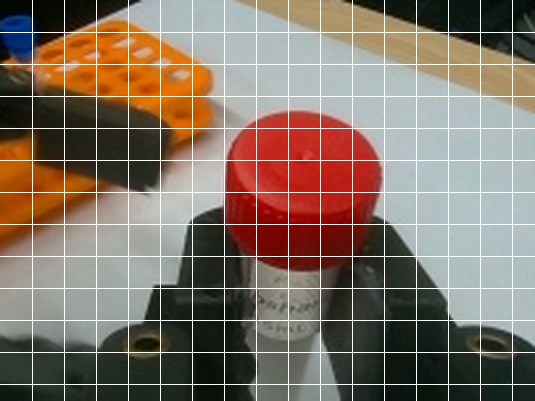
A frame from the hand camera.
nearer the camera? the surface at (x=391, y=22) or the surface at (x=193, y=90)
surface at (x=193, y=90)

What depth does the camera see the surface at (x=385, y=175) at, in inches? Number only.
14.2

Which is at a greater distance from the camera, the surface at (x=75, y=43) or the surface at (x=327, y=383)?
surface at (x=75, y=43)

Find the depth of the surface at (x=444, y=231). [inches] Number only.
12.7

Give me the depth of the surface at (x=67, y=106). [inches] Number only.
6.5

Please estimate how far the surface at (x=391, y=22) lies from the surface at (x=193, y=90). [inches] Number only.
10.6

